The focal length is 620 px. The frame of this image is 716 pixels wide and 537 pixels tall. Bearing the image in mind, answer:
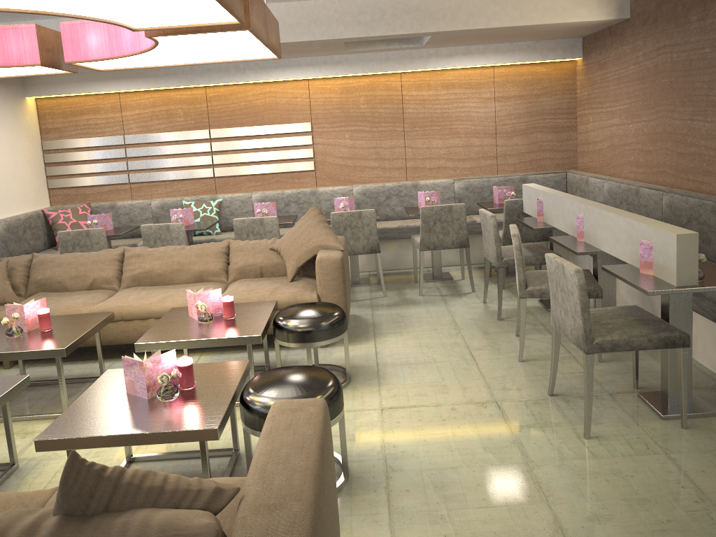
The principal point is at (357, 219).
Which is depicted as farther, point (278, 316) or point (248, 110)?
point (248, 110)

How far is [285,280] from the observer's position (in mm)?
4359

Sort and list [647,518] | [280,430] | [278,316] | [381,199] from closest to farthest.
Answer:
1. [280,430]
2. [647,518]
3. [278,316]
4. [381,199]

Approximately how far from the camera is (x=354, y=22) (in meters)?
5.11

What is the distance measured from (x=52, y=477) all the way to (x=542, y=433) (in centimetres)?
219

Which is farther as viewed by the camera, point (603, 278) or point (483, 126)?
point (483, 126)

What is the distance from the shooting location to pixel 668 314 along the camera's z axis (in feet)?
9.45

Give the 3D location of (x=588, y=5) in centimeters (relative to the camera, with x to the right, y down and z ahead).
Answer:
(190, -177, 509)

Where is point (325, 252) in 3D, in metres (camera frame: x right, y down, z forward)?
(-0.22, 0.22, 4.15)

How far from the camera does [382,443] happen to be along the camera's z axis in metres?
2.82

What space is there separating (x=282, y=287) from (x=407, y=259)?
2.29 m

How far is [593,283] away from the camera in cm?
356

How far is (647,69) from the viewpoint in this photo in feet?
16.0

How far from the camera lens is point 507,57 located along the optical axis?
6220mm

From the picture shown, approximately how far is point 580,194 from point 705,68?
2.11 meters

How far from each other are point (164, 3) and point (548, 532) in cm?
228

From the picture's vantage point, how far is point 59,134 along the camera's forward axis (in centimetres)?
650

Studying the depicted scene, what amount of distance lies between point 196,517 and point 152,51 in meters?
2.60

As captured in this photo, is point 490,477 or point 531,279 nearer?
point 490,477

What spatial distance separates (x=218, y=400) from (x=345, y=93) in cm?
453

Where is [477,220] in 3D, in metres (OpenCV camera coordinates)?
(1.17, 0.01, 6.09)

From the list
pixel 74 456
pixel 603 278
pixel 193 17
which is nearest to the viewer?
pixel 74 456

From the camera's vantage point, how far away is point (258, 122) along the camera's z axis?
6.49 m
